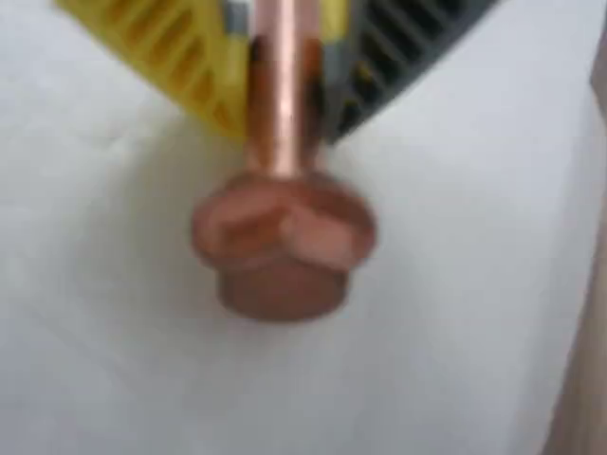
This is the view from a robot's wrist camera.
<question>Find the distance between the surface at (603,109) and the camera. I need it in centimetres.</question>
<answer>10.0</answer>
